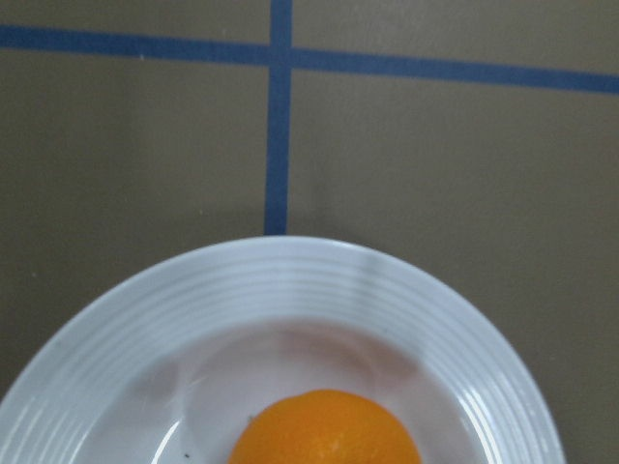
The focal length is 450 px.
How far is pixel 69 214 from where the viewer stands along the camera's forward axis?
0.206 metres

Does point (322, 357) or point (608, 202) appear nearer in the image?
point (322, 357)

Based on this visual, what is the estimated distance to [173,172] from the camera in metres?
0.214

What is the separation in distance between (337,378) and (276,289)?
51 mm

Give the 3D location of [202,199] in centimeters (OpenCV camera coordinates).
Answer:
(-5.1, -1.6, 21.4)

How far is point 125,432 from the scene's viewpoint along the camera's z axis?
17.8 cm

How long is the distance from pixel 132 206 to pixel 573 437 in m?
0.245

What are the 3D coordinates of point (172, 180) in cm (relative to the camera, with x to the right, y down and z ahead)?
(-6.5, -2.5, 21.3)

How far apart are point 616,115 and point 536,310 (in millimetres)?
119

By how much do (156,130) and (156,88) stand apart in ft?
0.067

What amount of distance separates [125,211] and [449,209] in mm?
158

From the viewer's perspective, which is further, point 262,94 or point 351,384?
point 262,94

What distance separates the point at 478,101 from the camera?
9.31 inches

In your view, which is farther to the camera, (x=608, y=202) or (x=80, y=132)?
(x=608, y=202)

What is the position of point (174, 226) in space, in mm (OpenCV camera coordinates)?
(-64, -3, 211)

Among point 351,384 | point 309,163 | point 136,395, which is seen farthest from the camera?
point 309,163

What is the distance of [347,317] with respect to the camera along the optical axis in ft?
0.614

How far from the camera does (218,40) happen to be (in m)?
0.222

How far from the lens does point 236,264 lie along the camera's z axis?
17.8 centimetres

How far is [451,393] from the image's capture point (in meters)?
0.189

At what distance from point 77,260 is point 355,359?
0.436 feet

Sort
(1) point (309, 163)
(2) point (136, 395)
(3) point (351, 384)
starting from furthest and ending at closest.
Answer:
(1) point (309, 163), (3) point (351, 384), (2) point (136, 395)

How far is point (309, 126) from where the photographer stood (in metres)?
0.224
